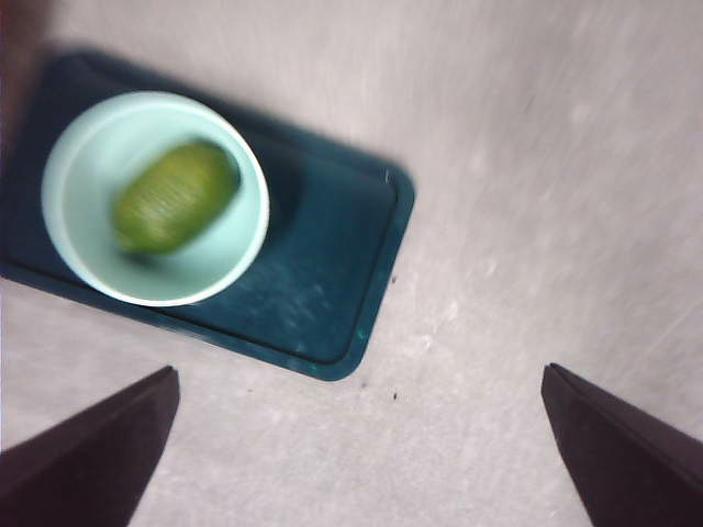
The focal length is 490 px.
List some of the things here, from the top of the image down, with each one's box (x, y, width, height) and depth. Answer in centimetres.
dark teal tray: [0, 52, 414, 328]; 34.9 cm
light green bowl: [42, 92, 227, 214]; 29.1 cm
green avocado: [113, 142, 126, 112]; 29.2 cm

